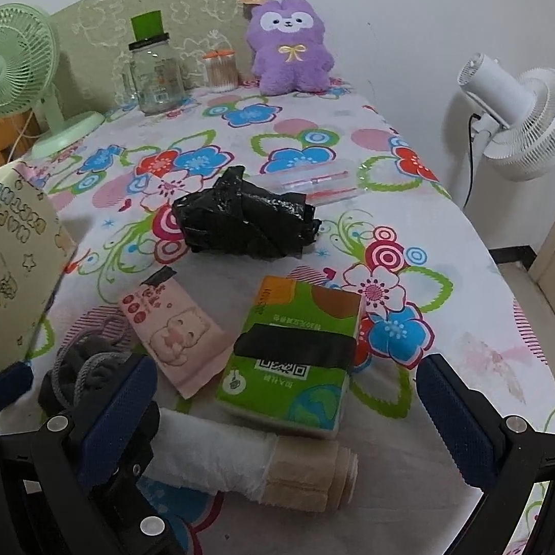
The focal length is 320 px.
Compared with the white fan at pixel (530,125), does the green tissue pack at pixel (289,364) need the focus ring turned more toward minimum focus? yes
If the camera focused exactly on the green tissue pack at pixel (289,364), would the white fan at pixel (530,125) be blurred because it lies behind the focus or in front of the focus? behind the focus
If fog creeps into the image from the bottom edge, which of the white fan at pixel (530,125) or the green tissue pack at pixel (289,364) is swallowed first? the green tissue pack
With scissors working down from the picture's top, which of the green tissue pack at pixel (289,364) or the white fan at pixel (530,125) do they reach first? the white fan
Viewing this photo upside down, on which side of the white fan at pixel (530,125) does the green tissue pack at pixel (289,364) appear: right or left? right
